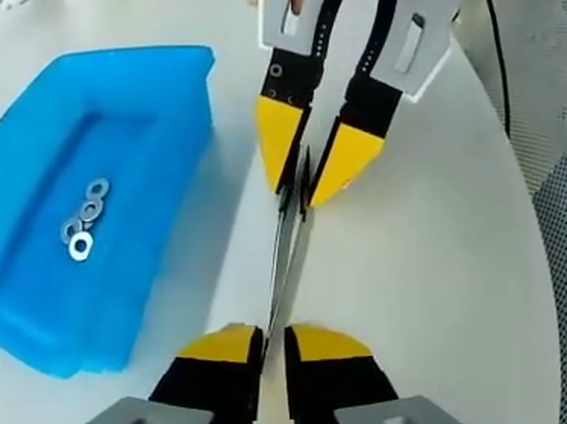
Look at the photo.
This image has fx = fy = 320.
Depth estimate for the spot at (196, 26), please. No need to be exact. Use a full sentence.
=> In this image, the depth of the spot at (196, 26) is roughly 28 centimetres.
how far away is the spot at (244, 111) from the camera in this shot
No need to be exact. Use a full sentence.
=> In this image, the depth of the spot at (244, 111) is roughly 20 centimetres.
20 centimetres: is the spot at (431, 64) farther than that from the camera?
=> No
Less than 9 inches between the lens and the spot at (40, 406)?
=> Yes
